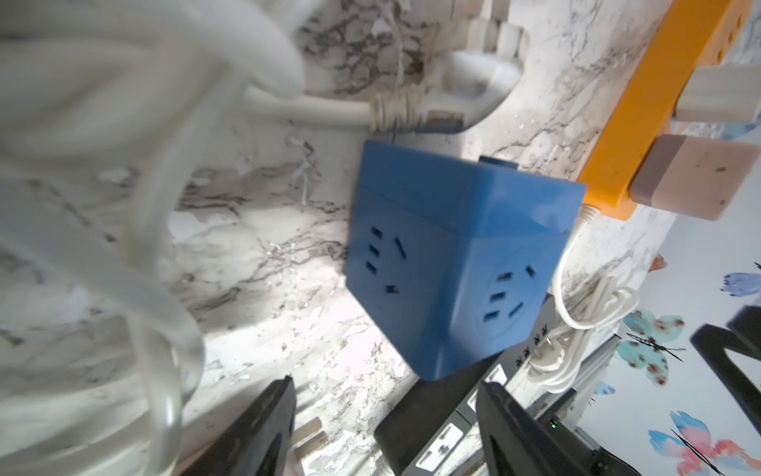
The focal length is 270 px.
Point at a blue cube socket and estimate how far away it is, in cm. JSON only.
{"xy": [453, 255], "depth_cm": 7.1}
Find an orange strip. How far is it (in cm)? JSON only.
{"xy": [659, 102], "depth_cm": 18.5}
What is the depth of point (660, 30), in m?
0.194
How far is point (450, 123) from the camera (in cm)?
9.3
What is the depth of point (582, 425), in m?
0.751
